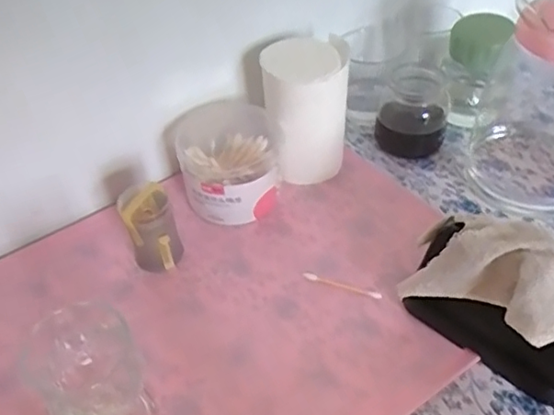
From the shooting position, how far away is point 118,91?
0.432 metres

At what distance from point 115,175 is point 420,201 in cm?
30.7

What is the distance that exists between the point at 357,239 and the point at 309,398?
175mm

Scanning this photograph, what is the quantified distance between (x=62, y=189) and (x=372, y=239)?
29.9 centimetres

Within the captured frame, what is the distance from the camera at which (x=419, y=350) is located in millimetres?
460

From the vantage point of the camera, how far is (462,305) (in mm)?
449

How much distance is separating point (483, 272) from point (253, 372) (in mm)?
190

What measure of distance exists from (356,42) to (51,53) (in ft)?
1.459

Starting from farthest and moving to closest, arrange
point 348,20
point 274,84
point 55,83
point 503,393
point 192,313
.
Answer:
point 348,20 → point 274,84 → point 192,313 → point 503,393 → point 55,83

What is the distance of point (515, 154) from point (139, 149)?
1.299 ft

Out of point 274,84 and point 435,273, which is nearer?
point 435,273

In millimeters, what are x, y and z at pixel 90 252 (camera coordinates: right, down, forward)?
(-174, 43, 523)

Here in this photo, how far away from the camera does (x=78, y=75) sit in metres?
0.362

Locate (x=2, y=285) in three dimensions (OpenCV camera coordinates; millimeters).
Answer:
(-248, 70, 501)

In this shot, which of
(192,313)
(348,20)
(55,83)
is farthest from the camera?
(348,20)

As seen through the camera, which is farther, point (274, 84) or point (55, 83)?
point (274, 84)

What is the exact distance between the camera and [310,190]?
59.9 cm

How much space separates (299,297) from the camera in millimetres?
497

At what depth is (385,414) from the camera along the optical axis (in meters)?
0.414

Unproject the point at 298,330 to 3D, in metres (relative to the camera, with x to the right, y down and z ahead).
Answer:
(0.017, 0.102, 0.473)

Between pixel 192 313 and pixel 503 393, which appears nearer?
pixel 503 393

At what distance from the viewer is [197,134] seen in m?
0.574

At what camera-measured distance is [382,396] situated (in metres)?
0.424
